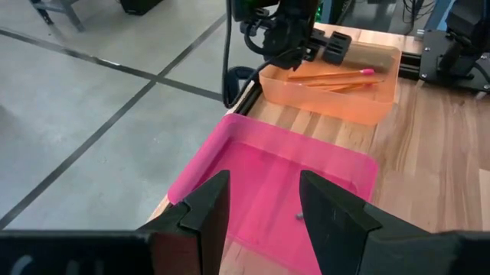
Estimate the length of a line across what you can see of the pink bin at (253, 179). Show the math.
True size ≈ 19.3 cm
Edge pixels: (239, 242), (306, 137)
Size in pixels = √((306 - 239)² + (242 - 137)²) = 125 px
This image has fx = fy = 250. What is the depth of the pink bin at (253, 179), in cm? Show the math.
Distance = focal length · true size / size in pixels = 250 · 19.3 / 125 = 38.6 cm
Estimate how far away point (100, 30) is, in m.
3.006
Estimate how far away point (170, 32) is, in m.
2.813
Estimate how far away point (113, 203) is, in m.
1.481
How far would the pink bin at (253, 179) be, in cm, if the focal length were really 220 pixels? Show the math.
Distance = focal length · true size / size in pixels = 220 · 19.3 / 125 = 34.0 cm
